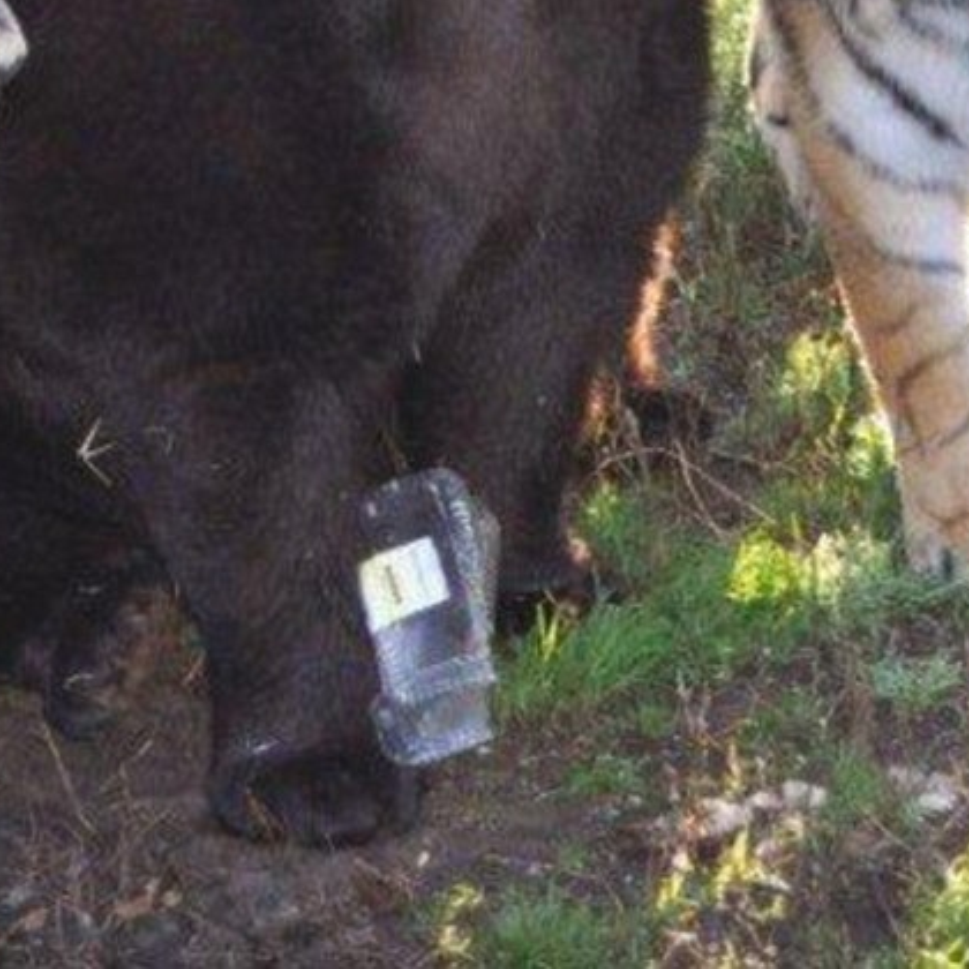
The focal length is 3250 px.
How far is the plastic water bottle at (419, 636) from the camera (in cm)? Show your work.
Edge pixels: (428, 470), (426, 767)
Actual size ≈ 38.3 cm
Apparent size = √((428 − 426)² + (767 − 470)²) = 297 px
Distance from the camera = focal length × actual size / apparent size = 3250 × 38.3 / 297 = 419.1 cm
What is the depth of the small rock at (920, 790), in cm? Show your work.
Edge pixels: (888, 777), (962, 792)
Actual size ≈ 9.3 cm
Apparent size = √((962 − 888)² + (792 − 777)²) = 76 px
Distance from the camera = focal length × actual size / apparent size = 3250 × 9.3 / 76 = 397.7 cm
